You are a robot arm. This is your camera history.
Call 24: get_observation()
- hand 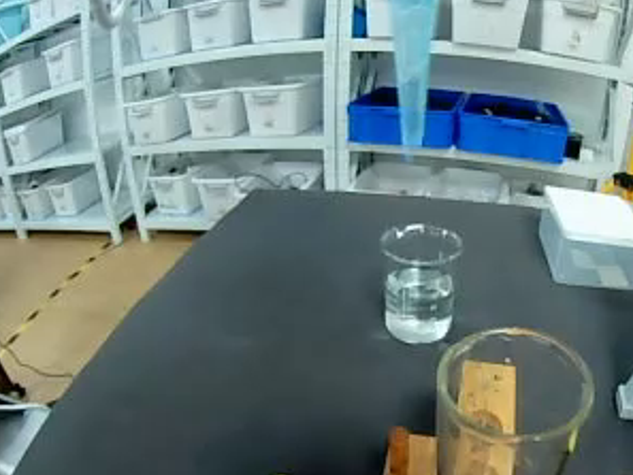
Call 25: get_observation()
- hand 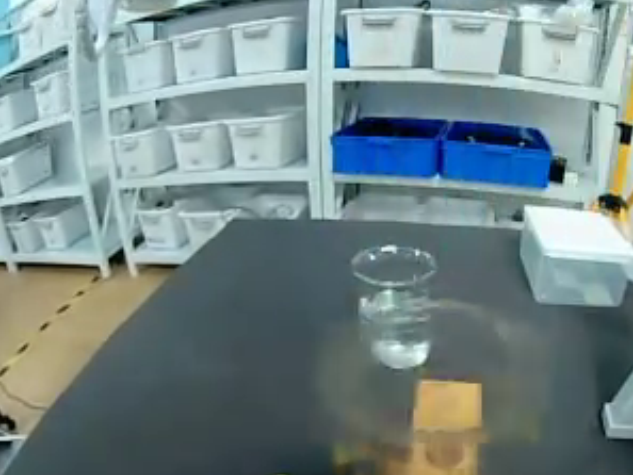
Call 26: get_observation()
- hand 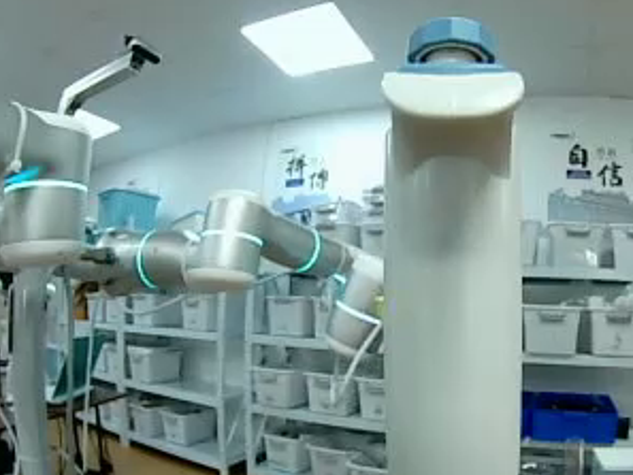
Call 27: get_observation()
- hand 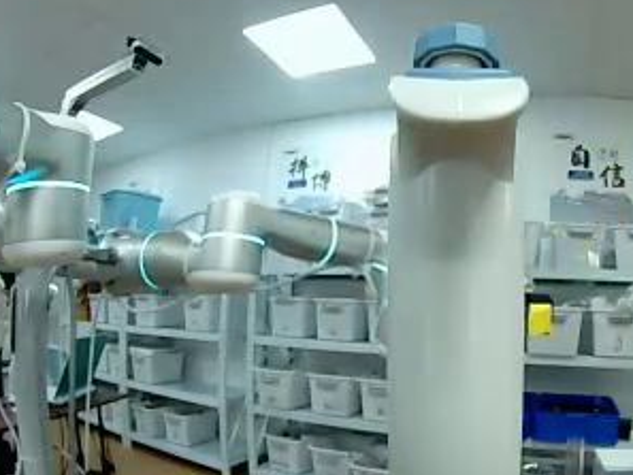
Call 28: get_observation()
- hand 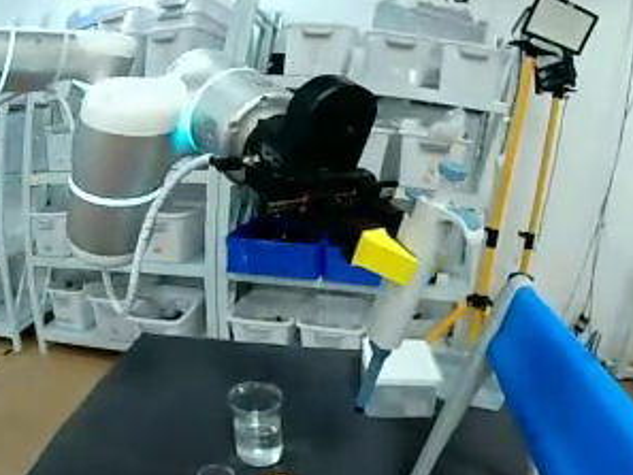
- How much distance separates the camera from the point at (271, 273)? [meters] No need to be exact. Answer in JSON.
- {"result_m": 1.9}
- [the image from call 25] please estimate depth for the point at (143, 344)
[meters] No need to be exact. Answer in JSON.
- {"result_m": 0.4}
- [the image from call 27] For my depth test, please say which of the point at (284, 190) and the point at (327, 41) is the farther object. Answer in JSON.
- {"result": "point at (284, 190)"}
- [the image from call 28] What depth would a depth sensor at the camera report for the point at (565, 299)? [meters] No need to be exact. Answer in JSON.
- {"result_m": 2.3}
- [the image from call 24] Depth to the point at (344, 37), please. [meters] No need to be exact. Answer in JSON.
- {"result_m": 1.7}
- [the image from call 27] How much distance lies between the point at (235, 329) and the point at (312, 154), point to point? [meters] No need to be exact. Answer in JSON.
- {"result_m": 1.4}
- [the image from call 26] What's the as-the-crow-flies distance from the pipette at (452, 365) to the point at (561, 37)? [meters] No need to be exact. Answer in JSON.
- {"result_m": 2.6}
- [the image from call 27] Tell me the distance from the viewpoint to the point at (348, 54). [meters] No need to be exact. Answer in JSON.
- {"result_m": 2.6}
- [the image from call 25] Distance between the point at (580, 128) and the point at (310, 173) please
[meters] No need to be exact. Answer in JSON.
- {"result_m": 1.3}
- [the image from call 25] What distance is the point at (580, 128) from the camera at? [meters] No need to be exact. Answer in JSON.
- {"result_m": 1.9}
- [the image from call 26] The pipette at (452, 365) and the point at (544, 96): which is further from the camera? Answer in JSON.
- {"result": "point at (544, 96)"}
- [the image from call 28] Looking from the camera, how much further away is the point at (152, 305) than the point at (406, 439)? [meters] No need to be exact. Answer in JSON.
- {"result_m": 1.6}
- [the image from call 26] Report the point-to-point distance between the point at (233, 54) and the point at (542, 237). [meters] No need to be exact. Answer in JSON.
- {"result_m": 2.2}
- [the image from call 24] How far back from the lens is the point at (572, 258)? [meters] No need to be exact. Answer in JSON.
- {"result_m": 0.4}
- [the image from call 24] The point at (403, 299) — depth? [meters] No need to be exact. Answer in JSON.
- {"result_m": 0.3}
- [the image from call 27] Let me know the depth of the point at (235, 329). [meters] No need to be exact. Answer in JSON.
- {"result_m": 3.1}
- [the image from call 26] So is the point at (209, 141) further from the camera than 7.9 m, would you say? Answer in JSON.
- {"result": false}
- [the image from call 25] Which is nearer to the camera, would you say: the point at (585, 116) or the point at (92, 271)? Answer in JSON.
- {"result": "point at (585, 116)"}
